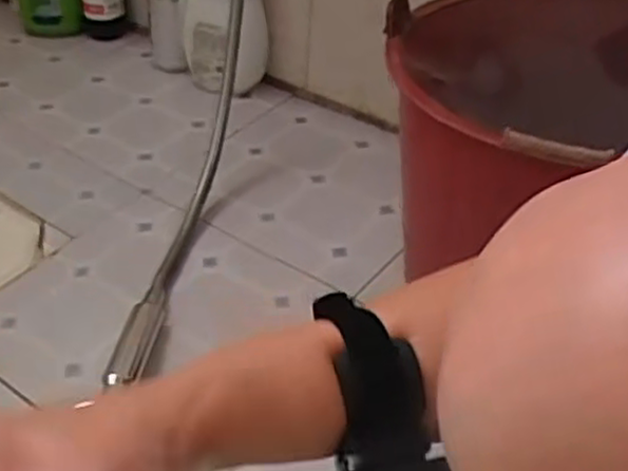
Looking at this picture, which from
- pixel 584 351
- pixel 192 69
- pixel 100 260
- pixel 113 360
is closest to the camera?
pixel 584 351

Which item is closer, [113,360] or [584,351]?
[584,351]

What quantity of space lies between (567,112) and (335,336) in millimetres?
623

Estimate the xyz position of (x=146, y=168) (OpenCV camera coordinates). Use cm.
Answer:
(-21.3, -8.4, 95.7)

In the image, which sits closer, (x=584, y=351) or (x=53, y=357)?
(x=584, y=351)

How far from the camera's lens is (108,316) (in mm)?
753

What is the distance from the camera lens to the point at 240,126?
105.0 cm

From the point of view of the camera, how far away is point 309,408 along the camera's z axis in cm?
33.1

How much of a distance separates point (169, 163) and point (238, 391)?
688 millimetres

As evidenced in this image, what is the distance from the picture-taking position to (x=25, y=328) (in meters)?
0.73

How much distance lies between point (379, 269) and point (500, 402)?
2.084 ft

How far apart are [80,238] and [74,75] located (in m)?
0.35

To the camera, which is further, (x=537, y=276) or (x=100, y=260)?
(x=100, y=260)

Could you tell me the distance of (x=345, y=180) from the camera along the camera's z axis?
0.96 m

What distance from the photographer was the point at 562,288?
19.9 cm

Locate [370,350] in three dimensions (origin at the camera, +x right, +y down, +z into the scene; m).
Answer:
(0.024, 0.051, 0.339)

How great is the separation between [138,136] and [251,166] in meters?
0.16

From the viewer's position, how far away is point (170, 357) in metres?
0.71

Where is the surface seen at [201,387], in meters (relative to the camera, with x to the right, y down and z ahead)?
(-0.047, 0.063, 0.312)

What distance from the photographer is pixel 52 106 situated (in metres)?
1.05

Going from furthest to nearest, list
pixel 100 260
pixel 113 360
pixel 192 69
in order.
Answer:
pixel 192 69, pixel 100 260, pixel 113 360

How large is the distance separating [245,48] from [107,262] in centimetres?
39.1

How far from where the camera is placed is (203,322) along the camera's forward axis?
75.0 centimetres
